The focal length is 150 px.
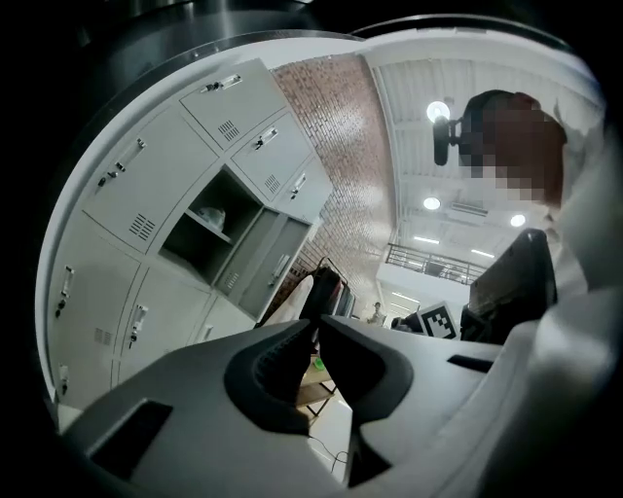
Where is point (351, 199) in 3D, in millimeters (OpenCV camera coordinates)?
(590, -730, 2146)

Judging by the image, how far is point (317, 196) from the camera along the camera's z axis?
36.01 inches

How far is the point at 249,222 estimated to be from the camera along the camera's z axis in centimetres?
62.3

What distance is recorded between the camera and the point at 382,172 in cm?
304.3

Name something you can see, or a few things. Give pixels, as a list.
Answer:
- ceiling lamps (439,111)

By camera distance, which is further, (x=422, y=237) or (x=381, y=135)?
(x=422, y=237)

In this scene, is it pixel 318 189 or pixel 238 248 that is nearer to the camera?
pixel 238 248

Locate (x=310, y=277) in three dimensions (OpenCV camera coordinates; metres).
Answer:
(-0.030, 0.282, 1.349)

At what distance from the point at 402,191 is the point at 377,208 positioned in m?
2.329

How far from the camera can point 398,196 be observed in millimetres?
4529

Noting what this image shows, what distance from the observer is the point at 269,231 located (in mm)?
586

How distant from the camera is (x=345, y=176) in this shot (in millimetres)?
1868

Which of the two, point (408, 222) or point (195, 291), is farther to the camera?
point (408, 222)

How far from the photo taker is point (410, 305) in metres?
4.422

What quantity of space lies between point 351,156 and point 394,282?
12.259ft

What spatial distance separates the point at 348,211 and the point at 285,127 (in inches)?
66.15

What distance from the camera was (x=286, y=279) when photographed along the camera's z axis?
1.453 meters

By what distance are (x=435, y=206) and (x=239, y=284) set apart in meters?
5.289
